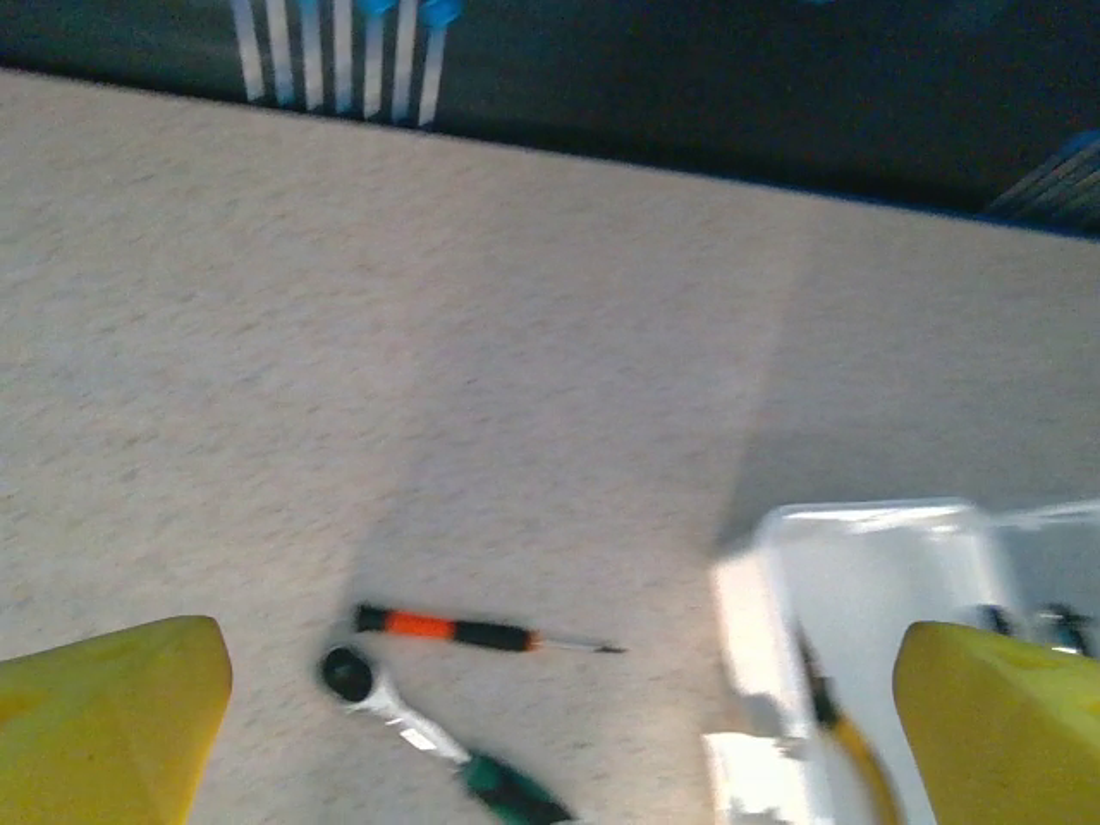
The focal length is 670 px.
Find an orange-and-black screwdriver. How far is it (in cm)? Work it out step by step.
Pixel: (483, 635)
Endpoints: (354, 616), (624, 652)
Size in pixels = √((624 - 354)² + (652 - 616)²) = 272 px
Physical size ≈ 14.7 cm
Distance from the camera = focal length · physical size / size in pixels = 670 · 14.7 / 272 = 36.2 cm
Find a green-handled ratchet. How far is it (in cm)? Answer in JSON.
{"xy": [353, 678], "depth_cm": 31.9}
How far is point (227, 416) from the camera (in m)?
0.360
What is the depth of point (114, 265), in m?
0.372
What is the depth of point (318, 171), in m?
0.427
